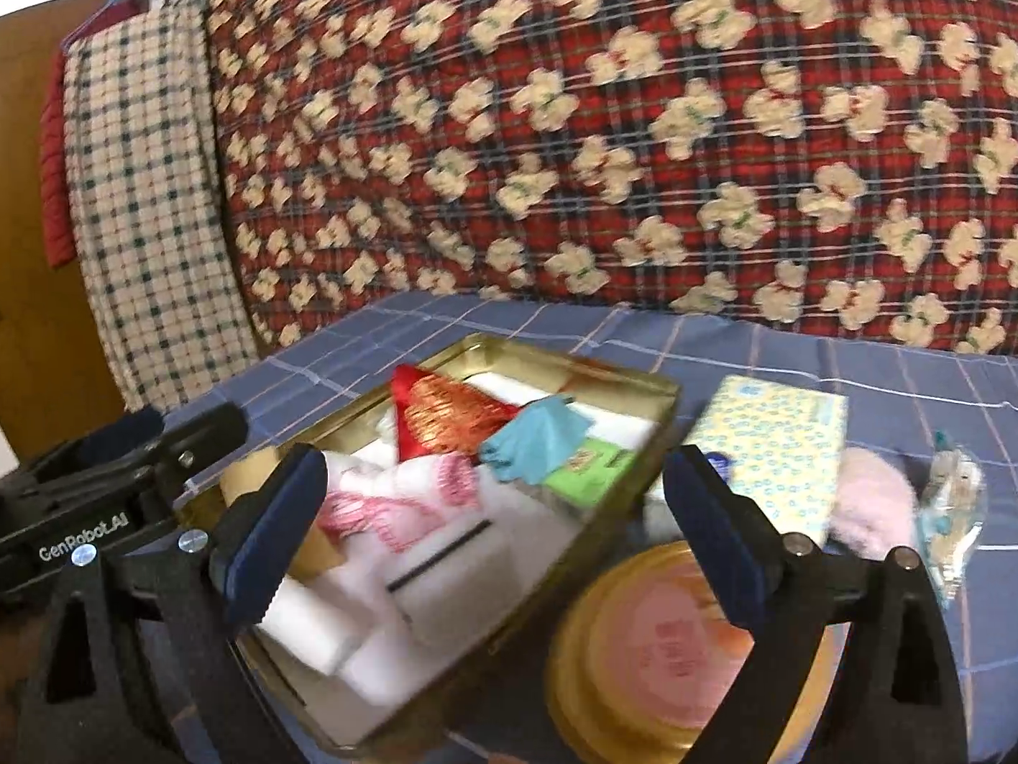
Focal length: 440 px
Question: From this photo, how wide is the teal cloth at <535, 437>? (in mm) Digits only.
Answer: 39

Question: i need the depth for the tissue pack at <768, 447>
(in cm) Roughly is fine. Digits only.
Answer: 19

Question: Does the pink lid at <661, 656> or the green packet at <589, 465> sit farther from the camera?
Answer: green packet

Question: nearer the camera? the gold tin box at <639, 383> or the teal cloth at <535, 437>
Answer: teal cloth

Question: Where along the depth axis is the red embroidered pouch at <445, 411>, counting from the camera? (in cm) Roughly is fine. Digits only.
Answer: 28

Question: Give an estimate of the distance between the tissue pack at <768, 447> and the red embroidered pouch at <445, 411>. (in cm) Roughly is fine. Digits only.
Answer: 19

